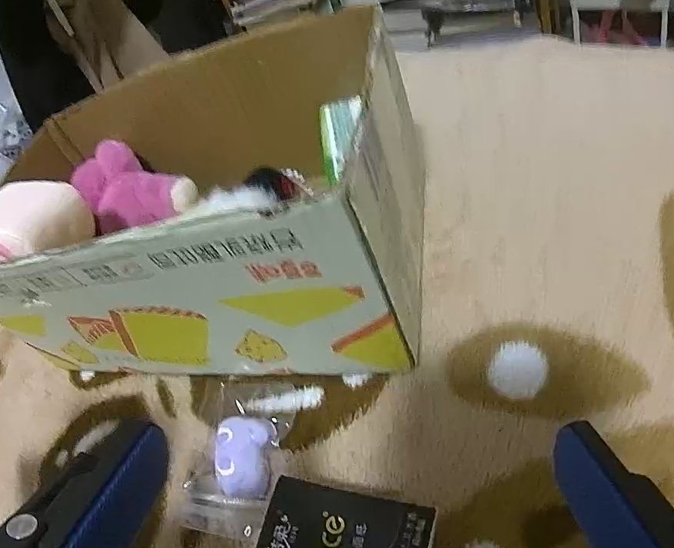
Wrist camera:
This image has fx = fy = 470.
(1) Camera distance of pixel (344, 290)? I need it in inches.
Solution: Its depth is about 6.3 in.
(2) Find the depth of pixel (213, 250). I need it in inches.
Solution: 5.8 in, roughly.
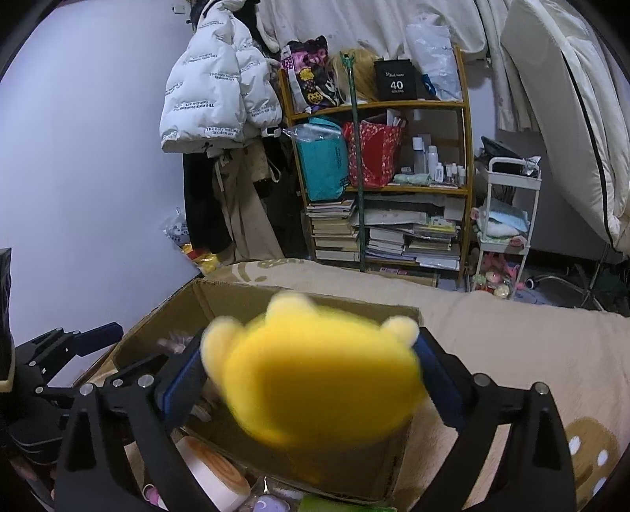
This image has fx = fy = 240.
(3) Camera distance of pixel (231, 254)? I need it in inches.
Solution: Its depth is about 42.9 in.
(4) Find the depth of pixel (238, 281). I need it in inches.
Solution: 19.4 in, roughly.
